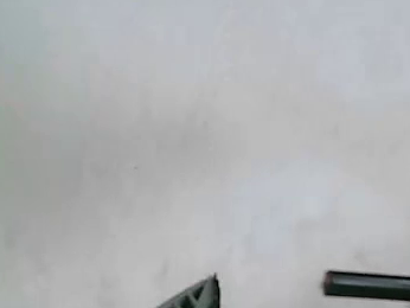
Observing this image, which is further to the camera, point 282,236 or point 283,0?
point 283,0

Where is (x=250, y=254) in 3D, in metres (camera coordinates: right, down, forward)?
(0.018, 0.041, 0.214)

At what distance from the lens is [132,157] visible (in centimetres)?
22.4

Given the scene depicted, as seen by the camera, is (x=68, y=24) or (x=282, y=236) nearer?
(x=282, y=236)

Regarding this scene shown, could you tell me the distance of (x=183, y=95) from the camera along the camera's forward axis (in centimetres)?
23.2

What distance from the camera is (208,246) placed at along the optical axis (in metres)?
0.21

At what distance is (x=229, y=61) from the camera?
0.24m

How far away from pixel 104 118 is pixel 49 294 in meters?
0.07

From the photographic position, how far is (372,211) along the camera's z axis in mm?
220

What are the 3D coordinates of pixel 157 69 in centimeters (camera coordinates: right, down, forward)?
(-2.0, -3.6, 23.5)

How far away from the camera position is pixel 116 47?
0.778 ft

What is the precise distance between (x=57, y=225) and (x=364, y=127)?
134mm

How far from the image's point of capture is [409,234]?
0.22 metres

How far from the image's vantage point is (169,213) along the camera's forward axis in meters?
0.22

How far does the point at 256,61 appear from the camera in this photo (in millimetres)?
237

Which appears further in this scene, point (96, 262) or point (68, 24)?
point (68, 24)

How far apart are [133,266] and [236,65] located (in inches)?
3.78

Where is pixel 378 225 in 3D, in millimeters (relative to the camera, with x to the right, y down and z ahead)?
(73, 30, 218)

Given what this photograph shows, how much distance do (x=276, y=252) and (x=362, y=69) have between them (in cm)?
9.1

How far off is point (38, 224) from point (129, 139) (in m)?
0.05

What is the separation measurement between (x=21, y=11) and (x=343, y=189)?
15.5 cm
